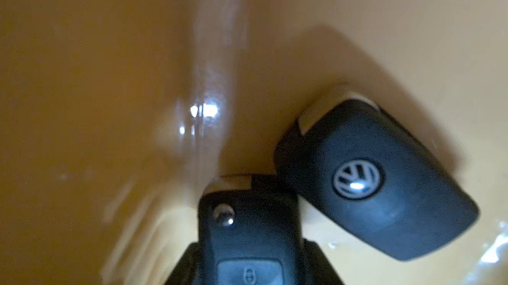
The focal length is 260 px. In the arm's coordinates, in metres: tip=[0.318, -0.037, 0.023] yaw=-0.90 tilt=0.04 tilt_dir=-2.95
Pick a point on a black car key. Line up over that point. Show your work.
Black car key: pixel (249, 273)
Where the gripper would land: (248, 253)
Error right in the image: about 0.000 m
Error up in the image: about 0.011 m, ignoring height (the point only appears below the landing spot because of the viewpoint)
Image right, in the arm's axes = (cos(yaw), sin(yaw)) = (cos(-0.90), sin(-0.90)) = (0.622, -0.783)
Image up, in the arm's axes = (-sin(yaw), cos(yaw)) = (0.783, 0.622)
Move = error right * image right + error up * image up = 0.000 * (0.622, -0.783) + 0.011 * (0.783, 0.622) = (0.009, 0.007) m
Goal = tip + move = (0.318, -0.037) + (0.009, 0.007) = (0.327, -0.030) m
Length of the move = sqrt(0.009^2 + 0.007^2) = 0.011 m
Lined up to begin with (within 0.02 m)? 0.011 < 0.02, so yes
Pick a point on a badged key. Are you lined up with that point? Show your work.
Badged key: pixel (376, 182)
Where the gripper would land: (248, 253)
Error right in the image: about 0.039 m
Error up in the image: about 0.034 m
Image right, in the arm's axes = (cos(yaw), sin(yaw)) = (cos(-0.90), sin(-0.90)) = (0.622, -0.783)
Image up, in the arm's axes = (-sin(yaw), cos(yaw)) = (0.783, 0.622)
Move = error right * image right + error up * image up = 0.039 * (0.622, -0.783) + 0.034 * (0.783, 0.622) = (0.051, -0.009) m
Goal = tip + move = (0.318, -0.037) + (0.051, -0.009) = (0.369, -0.046) m
Length of the move = sqrt(0.051^2 + (-0.009)^2) = 0.052 m
Lined up (within 0.02 m)? 0.052 >= 0.02, so no
